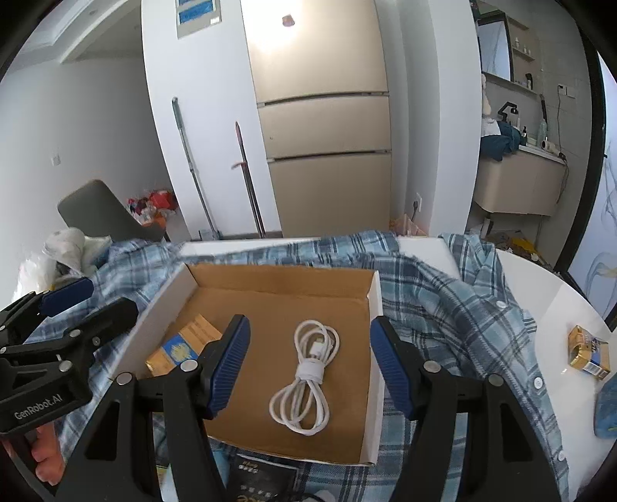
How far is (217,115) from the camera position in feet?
4.07

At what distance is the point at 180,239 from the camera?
1.97 metres

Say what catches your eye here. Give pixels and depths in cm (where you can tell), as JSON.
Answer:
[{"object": "cardboard box", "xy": [278, 285], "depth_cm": 27.3}, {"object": "coiled white cable", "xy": [308, 377]}]

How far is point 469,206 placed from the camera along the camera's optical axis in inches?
40.62

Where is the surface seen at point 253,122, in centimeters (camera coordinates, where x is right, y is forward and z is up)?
(-33.8, 127.2, 83.7)

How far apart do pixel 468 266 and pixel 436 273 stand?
9.3cm

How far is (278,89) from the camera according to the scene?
2.444 ft

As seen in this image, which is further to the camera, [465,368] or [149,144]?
[149,144]

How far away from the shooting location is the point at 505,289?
8.81 inches

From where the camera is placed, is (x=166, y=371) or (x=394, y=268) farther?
(x=394, y=268)

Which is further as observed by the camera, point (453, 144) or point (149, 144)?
point (149, 144)

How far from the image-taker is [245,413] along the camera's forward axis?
0.551 ft

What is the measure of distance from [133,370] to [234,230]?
167.8 centimetres

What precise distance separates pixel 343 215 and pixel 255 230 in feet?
2.92

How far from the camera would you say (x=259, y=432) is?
154 mm

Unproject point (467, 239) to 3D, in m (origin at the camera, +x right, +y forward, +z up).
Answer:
(0.240, 0.298, 0.028)

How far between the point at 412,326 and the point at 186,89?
68.14 inches

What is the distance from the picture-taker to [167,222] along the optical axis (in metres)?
2.36
